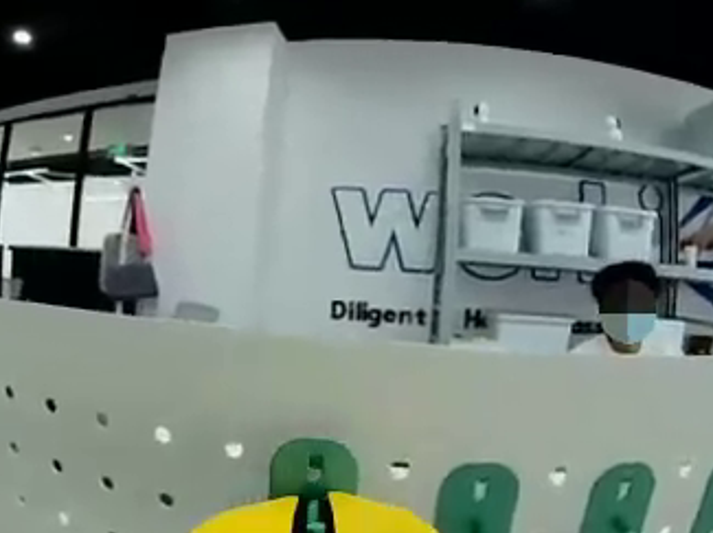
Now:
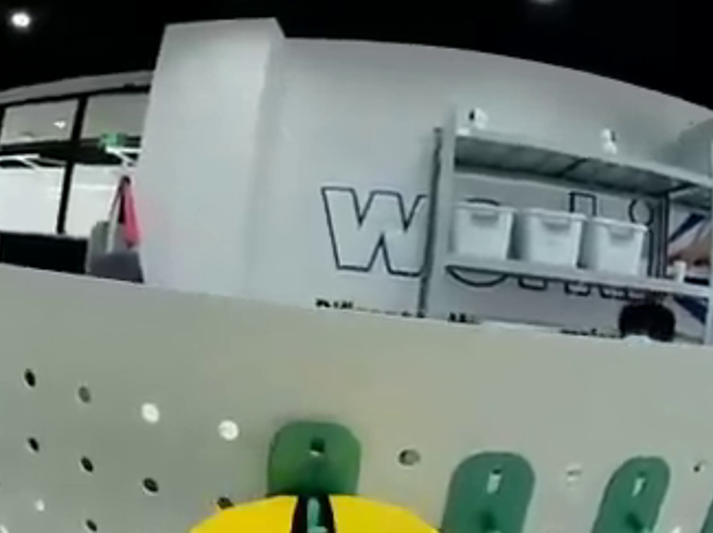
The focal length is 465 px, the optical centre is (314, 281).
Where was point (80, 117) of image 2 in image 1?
[86, 129]
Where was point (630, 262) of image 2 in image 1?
[642, 249]
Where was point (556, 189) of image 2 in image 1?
[564, 179]
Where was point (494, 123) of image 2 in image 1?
[499, 116]
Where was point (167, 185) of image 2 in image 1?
[177, 194]
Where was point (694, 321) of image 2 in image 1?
[708, 305]
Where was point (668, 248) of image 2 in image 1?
[679, 233]
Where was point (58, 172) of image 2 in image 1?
[68, 185]
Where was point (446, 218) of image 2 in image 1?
[456, 213]
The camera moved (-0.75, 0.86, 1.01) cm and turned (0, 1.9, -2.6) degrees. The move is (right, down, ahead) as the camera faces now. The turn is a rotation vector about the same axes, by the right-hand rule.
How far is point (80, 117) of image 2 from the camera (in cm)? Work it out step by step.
In image 1: (86, 129)
Lens distortion: too large to triangulate
Depth by eye ≈ 332.0 cm
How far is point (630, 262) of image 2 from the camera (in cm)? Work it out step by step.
In image 1: (642, 249)
Lens distortion: too large to triangulate
Depth by eye ≈ 178.1 cm
